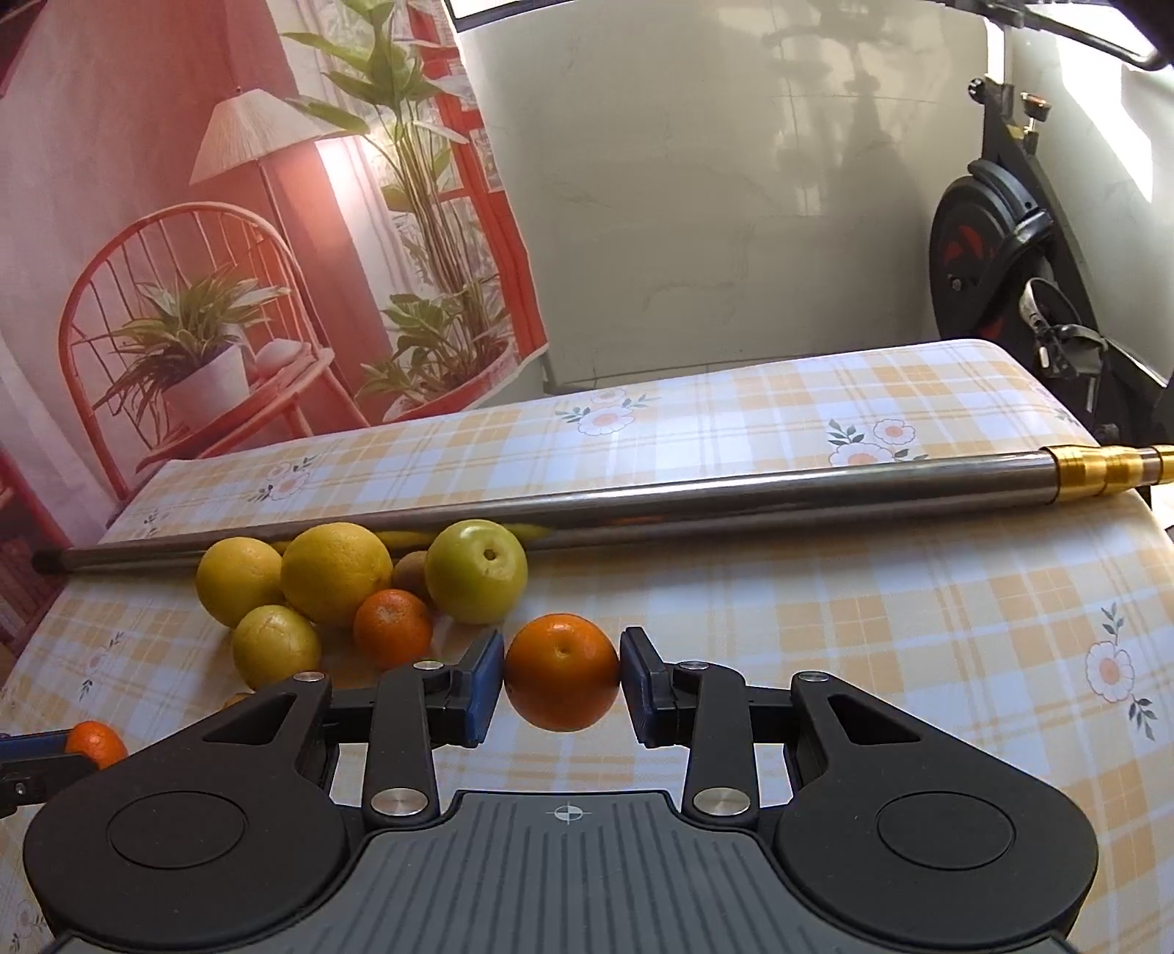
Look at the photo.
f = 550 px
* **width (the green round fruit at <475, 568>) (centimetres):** 4.6
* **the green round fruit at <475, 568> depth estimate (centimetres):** 23.2
